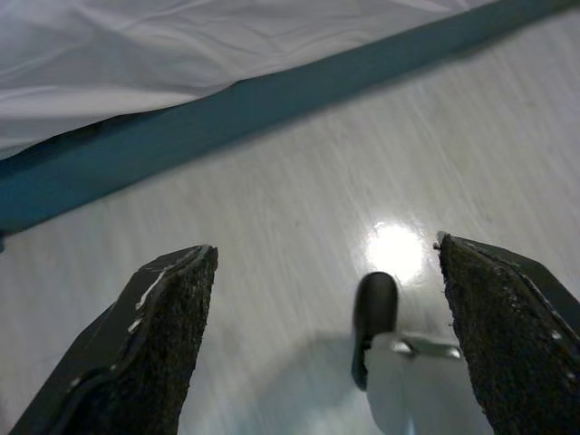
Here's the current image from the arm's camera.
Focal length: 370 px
When the surface at column 101, row 331 and the surface at column 451, row 207 are compared by distance to the camera, the closer is the surface at column 101, row 331.
The scene depth at the surface at column 501, row 235 is 63 cm.
Along the camera's viewing axis, the surface at column 266, row 391 is 60 cm out.
The 3D distance between the surface at column 266, row 391 and the surface at column 101, row 331 comes to 59 cm.
The camera is separated from the surface at column 355, row 208 by 65 cm.
The estimated depth of the surface at column 523, row 157 from the camera is 65 cm.
The real-world distance between the surface at column 370, row 111 and the surface at column 523, row 157 is approximately 28 cm.
